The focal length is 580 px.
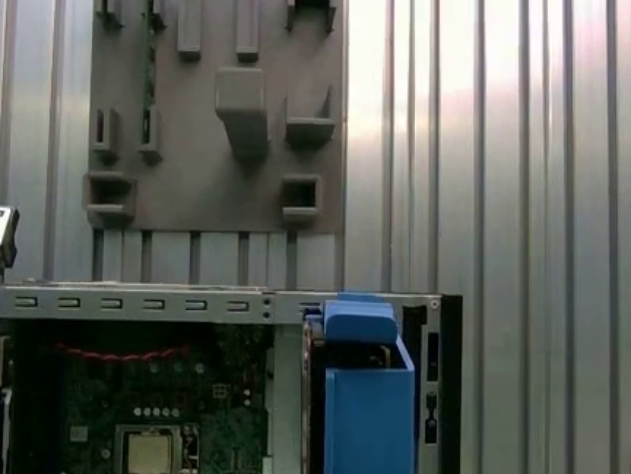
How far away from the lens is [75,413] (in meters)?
0.44

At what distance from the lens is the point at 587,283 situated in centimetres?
49.2

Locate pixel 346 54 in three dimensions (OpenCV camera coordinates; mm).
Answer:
(27, -155, 499)

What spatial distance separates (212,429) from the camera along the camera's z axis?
44.5 centimetres

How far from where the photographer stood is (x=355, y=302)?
0.14 meters

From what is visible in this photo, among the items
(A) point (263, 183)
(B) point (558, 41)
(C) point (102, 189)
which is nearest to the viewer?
(C) point (102, 189)

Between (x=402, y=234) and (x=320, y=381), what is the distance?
1.185 ft

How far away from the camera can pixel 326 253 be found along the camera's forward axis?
1.576 feet

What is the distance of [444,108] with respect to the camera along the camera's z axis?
500 mm

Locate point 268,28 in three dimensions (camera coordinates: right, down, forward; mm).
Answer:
(-39, -172, 485)

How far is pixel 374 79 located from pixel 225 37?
12.9 centimetres

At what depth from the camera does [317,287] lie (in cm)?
47.7

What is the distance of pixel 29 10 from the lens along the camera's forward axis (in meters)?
0.48

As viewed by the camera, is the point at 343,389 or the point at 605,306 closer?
the point at 343,389

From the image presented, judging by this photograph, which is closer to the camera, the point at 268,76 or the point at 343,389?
the point at 343,389

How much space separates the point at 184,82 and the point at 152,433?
0.920ft

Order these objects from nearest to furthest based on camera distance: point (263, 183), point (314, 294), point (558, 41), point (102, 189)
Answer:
point (314, 294)
point (102, 189)
point (263, 183)
point (558, 41)

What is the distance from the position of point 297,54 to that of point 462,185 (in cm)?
17.6

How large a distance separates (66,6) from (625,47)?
484mm

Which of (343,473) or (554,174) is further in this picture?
(554,174)

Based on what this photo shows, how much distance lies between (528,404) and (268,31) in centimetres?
38.0

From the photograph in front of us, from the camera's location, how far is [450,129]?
49.8 centimetres

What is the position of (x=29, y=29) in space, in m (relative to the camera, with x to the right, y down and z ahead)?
(-0.237, -0.171, 0.483)
